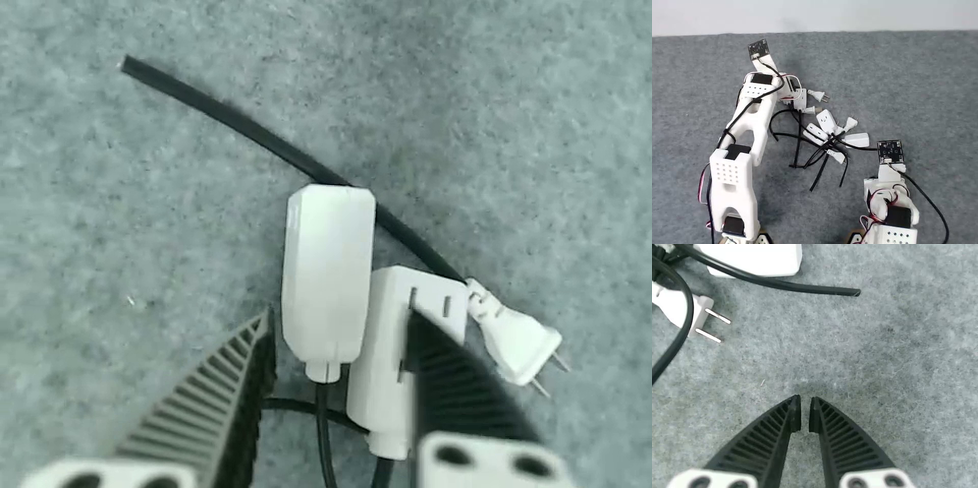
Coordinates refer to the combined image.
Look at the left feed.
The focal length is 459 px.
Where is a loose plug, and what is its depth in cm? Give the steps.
Location: (513, 341)
Endpoints: (495, 362), (524, 314)
Apparent span = √((524 - 495)² + (362 - 314)²) = 56 px
Physical span ≈ 2.1 cm
Depth = focal length × physical span / apparent span = 459 × 2.1 / 56 = 17.2 cm
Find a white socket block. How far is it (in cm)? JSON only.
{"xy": [326, 265], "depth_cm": 12.8}
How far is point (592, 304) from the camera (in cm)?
18.6
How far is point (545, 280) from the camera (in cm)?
18.0
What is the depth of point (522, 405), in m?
0.178
